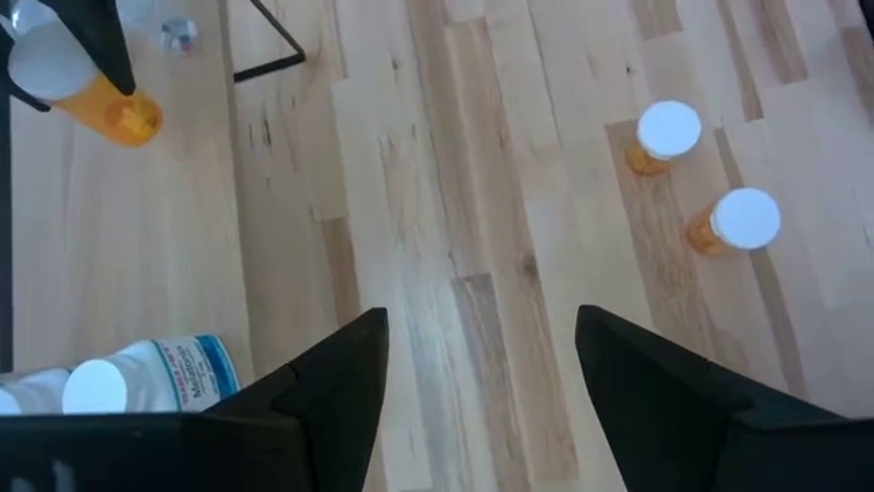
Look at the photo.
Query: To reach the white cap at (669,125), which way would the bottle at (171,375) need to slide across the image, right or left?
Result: right
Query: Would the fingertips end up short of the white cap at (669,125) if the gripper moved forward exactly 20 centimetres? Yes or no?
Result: yes
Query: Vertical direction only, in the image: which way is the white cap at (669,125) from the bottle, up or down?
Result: up
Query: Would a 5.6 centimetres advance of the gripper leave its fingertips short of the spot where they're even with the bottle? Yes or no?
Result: yes
